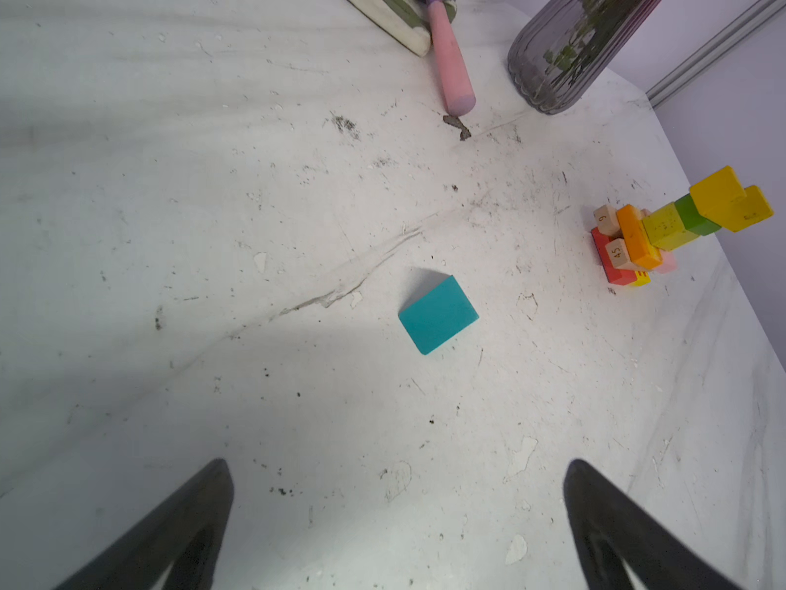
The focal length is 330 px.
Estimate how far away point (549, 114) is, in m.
0.418
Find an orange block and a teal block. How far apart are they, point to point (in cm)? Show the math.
Orange block: at (644, 252), depth ≈ 31.5 cm
Teal block: at (441, 314), depth ≈ 20.0 cm
Difference in the image plane ≈ 21.2 cm
Depth difference = 31.5 - 20.0 = 11.5 cm
Total distance = sqrt(difference in the image plane^2 + depth difference^2) = sqrt(21.2^2 + 11.5^2) = 24.1 cm
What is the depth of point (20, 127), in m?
0.147
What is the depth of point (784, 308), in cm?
54.6
